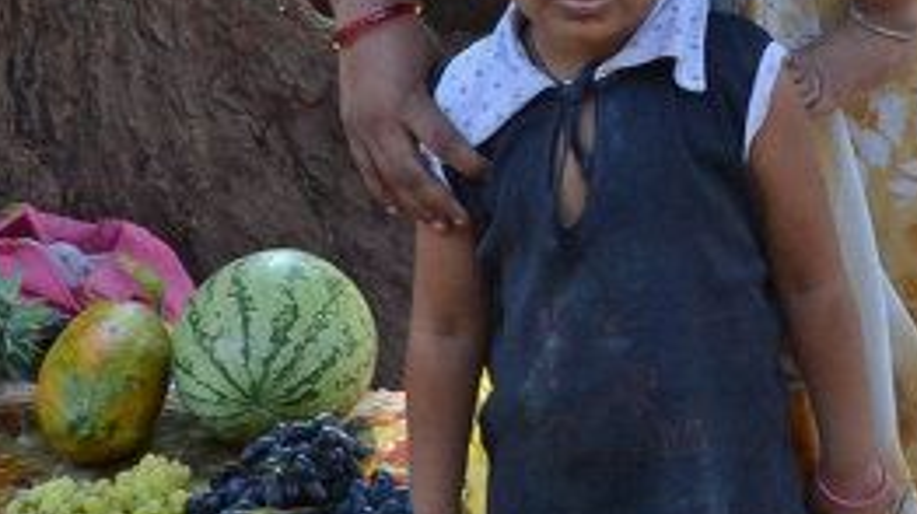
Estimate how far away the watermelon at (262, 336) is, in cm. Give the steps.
Edges: (171, 347), (379, 347)
Actual size ≈ 29.2 cm
Size in pixels = 379 - 171 = 208 px
Focal length ≈ 2750 px
Depth = focal length × actual size / size in pixels = 2750 × 29.2 / 208 = 386.1 cm
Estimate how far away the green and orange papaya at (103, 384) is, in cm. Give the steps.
Edges: (103, 301), (103, 468)
Actual size ≈ 23.1 cm
Size in pixels = 468 - 301 = 167 px
Depth = focal length × actual size / size in pixels = 2750 × 23.1 / 167 = 380.4 cm
